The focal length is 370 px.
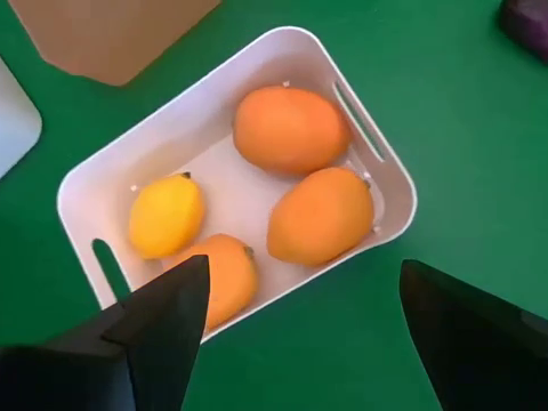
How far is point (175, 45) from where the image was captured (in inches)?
12.53

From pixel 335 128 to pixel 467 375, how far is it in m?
0.179

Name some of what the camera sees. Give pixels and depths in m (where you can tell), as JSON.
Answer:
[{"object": "white basket", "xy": [387, 217]}, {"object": "small lemon", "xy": [164, 215], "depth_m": 0.260}]

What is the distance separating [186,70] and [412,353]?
285 millimetres

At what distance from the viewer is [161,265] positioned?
0.287m

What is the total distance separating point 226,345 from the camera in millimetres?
291

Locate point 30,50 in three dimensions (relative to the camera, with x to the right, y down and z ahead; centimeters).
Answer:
(-23.4, -14.9, 35.3)

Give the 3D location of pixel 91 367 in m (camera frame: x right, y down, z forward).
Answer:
(-0.024, 0.021, 0.048)

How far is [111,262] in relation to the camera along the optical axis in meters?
0.318

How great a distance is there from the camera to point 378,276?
0.270 metres

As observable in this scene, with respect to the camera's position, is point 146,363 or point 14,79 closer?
point 146,363

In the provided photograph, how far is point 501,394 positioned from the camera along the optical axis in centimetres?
6.7

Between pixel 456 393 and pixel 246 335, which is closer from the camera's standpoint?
pixel 456 393

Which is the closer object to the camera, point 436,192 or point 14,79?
point 436,192

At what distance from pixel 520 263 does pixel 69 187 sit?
305 millimetres

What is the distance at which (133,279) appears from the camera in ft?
0.863

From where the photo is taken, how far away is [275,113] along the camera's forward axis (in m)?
0.234

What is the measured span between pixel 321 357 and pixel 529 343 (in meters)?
0.232
